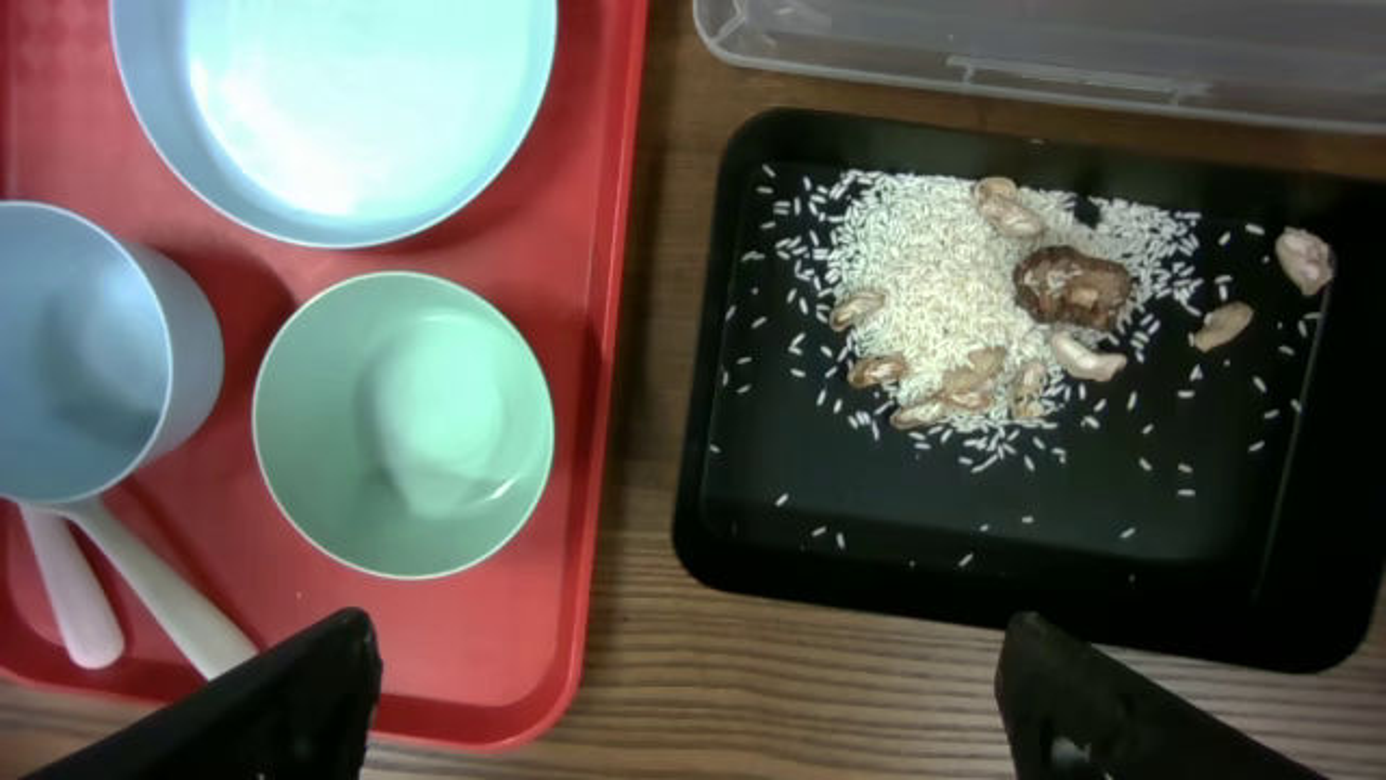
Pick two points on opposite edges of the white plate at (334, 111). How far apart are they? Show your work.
Real size ≈ 16.5 cm
Opposite edges: (141, 123), (531, 123)
Size in the image = 531 - 141 = 390 px
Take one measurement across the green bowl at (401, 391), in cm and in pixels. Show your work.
Real size ≈ 11.9 cm
Opposite edges: (403, 274), (403, 577)
Size in the image = 577 - 274 = 303 px
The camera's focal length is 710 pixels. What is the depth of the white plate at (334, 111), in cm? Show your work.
Depth = focal length · real size / size in the image = 710 · 16.5 / 390 = 30.0 cm
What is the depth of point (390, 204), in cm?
30.5
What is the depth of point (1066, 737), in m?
0.08
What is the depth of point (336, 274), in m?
0.31
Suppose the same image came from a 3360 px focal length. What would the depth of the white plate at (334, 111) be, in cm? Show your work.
Depth = focal length · real size / size in the image = 3360 · 16.5 / 390 = 142.2 cm
